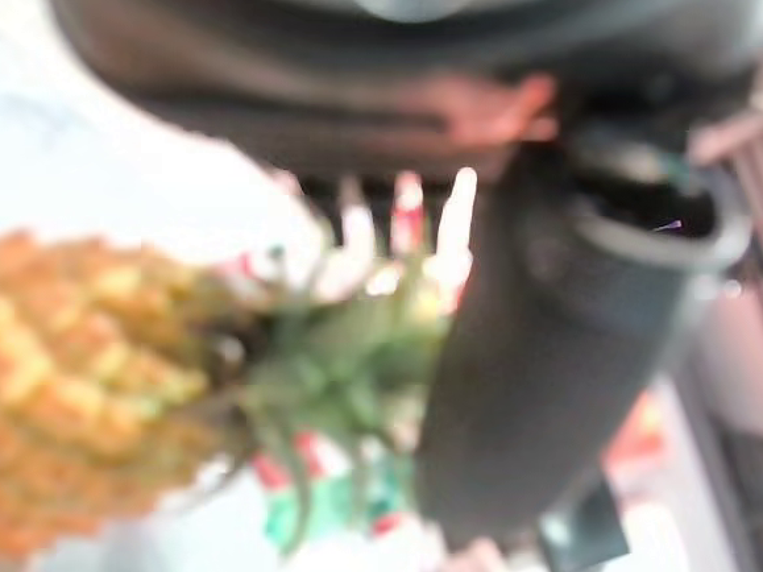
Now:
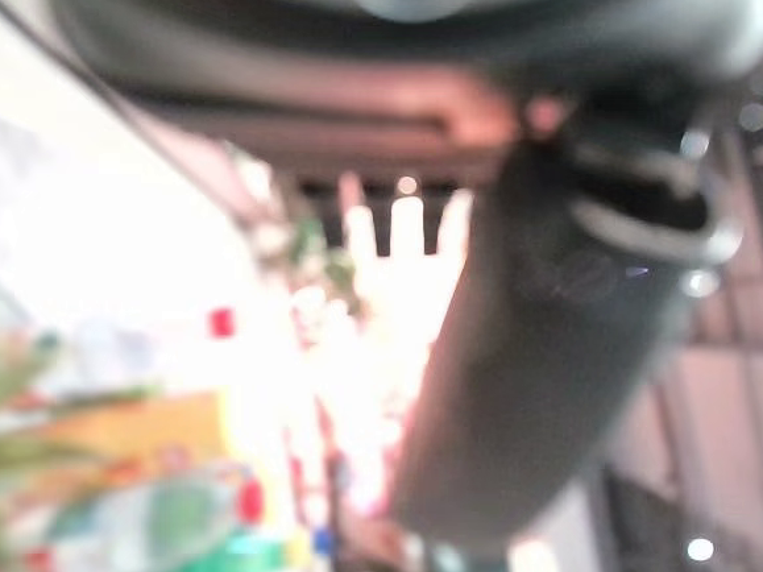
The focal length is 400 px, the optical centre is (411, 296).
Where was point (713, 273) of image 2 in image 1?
on the gripper
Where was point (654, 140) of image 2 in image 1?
on the gripper
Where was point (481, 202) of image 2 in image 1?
on the gripper
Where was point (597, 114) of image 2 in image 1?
on the gripper
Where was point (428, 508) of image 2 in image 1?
moved
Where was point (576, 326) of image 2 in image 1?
on the gripper
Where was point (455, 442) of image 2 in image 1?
moved
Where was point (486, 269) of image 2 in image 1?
on the gripper
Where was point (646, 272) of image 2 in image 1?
on the gripper
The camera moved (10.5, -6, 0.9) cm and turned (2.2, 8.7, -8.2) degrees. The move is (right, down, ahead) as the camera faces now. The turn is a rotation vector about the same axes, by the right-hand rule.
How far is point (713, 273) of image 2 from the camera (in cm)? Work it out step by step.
In image 1: it moves with the camera, so can't triangulate
Depth: about 5.3 cm
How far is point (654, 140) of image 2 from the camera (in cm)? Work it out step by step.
In image 1: it moves with the camera, so can't triangulate
Depth: about 5.3 cm
